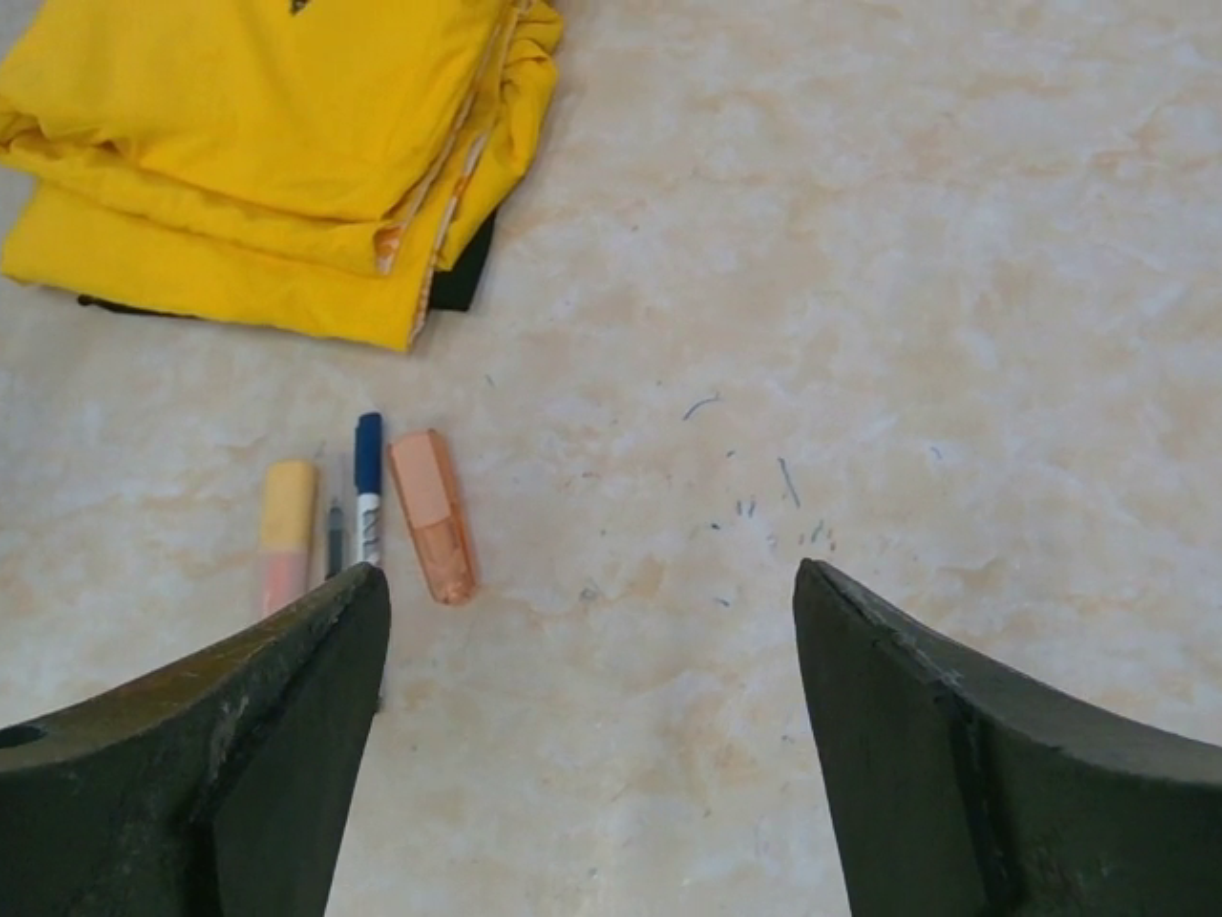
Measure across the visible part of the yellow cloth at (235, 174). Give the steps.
Actual size ≈ 26.1 cm
Opposite edges: (33, 174), (522, 174)
Apparent size = 522 - 33 = 489 px
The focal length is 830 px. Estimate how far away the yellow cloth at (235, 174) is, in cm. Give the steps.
Depth = focal length · actual size / apparent size = 830 · 26.1 / 489 = 44.3 cm
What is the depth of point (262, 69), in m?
0.44
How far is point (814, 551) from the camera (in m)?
0.36
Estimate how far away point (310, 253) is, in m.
0.41
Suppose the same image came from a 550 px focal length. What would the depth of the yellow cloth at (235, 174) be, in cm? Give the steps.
Depth = focal length · actual size / apparent size = 550 · 26.1 / 489 = 29.4 cm
